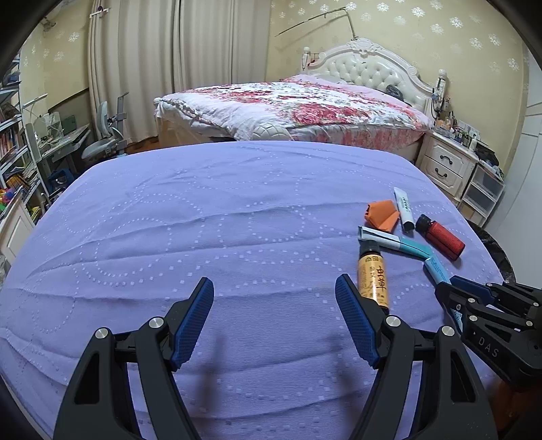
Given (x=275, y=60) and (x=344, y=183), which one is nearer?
(x=344, y=183)

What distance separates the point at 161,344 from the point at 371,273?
5.62 inches

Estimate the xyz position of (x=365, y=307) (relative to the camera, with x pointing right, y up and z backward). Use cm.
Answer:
(4.1, -3.6, -8.1)

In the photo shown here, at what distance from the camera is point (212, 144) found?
37.6 centimetres

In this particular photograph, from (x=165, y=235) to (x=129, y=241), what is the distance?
44mm

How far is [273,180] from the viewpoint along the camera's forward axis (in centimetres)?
27.3

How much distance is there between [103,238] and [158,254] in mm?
91

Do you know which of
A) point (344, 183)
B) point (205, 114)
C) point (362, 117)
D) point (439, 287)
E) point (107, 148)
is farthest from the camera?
point (107, 148)

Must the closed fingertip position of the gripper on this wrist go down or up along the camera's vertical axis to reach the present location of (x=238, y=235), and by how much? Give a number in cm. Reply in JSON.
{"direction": "up", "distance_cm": 2.7}

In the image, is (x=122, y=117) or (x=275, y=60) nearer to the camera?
(x=122, y=117)

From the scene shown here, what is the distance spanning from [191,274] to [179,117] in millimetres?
1042

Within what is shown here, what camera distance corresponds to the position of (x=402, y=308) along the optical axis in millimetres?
138

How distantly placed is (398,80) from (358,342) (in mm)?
2378

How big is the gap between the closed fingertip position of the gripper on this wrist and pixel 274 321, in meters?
0.031

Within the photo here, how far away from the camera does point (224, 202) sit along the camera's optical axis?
23.4 centimetres

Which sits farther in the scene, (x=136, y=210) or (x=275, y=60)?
(x=275, y=60)

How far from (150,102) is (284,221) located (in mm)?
2693

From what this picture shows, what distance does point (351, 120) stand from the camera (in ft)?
2.244

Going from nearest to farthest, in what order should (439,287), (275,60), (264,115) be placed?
(439,287)
(264,115)
(275,60)

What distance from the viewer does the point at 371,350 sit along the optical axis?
6.1cm

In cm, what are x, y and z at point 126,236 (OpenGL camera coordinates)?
(-16.1, -1.0, -18.5)

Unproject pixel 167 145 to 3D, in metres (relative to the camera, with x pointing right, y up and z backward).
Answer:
(-0.981, 0.759, -1.629)

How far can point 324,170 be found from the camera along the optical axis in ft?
0.985

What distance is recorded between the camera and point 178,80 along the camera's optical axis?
1858 mm

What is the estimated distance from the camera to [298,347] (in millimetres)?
121

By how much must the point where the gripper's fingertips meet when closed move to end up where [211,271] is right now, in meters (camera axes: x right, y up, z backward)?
(-0.051, -0.001, -0.032)

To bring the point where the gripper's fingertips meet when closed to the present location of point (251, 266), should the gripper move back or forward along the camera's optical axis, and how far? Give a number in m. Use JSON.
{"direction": "forward", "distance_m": 0.038}
